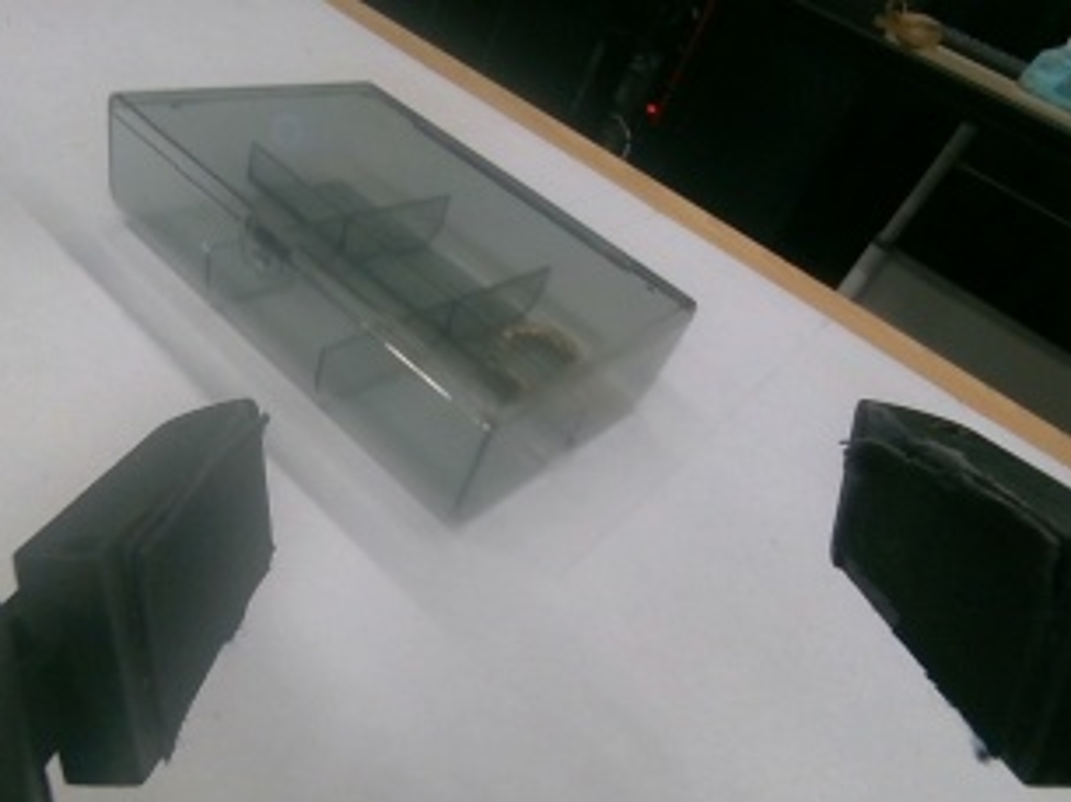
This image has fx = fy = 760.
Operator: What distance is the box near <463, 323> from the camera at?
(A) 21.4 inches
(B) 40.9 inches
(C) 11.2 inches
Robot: (C) 11.2 inches
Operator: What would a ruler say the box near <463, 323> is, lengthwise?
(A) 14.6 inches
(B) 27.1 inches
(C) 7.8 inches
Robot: (C) 7.8 inches
